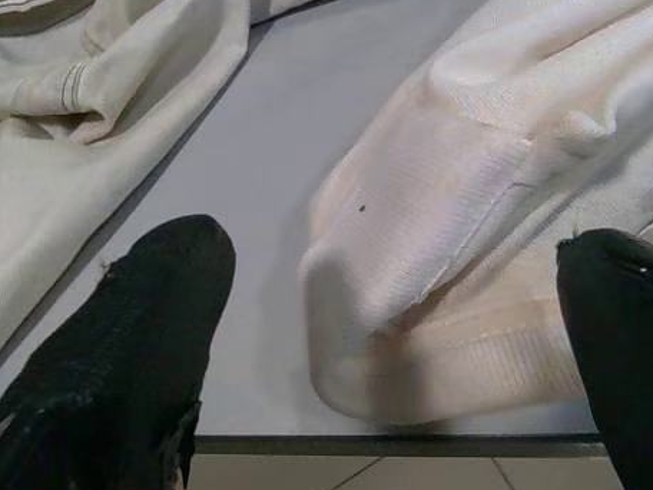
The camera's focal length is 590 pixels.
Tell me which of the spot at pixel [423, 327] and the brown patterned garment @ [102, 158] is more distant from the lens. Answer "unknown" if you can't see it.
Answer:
unknown
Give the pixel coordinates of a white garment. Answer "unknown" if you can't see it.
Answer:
[529, 155]
